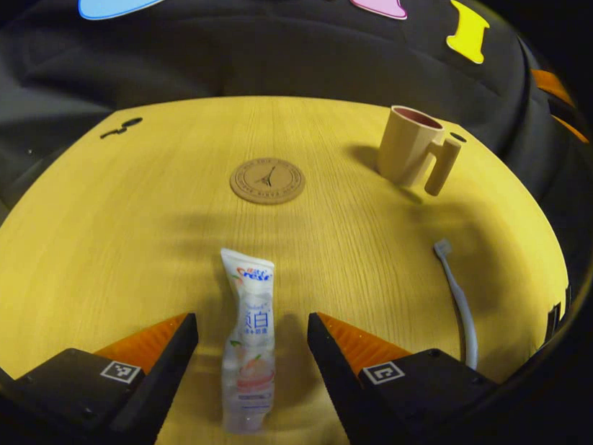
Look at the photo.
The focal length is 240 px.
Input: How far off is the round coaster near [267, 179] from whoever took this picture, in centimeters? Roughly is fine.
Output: 27
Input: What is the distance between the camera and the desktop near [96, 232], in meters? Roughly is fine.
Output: 0.18
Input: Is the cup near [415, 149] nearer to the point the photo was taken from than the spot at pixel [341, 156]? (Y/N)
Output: Y
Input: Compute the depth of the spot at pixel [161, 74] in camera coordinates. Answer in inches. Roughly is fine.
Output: 14
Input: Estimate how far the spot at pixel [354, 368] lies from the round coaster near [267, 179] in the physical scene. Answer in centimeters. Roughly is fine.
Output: 24
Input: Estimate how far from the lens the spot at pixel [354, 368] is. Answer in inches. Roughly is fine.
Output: 3
